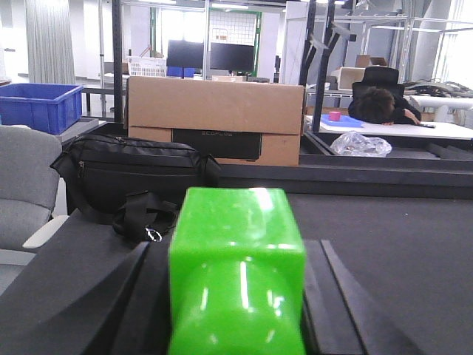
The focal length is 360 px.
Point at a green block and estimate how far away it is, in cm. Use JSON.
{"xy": [236, 252], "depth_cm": 8.2}
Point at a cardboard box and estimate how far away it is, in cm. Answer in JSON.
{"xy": [215, 119], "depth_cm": 93.3}
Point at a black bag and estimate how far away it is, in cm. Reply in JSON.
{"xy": [134, 174], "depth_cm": 78.5}
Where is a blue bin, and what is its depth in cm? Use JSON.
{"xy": [37, 107], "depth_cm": 135.9}
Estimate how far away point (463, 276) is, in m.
0.648
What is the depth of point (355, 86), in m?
2.699
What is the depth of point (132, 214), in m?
0.669
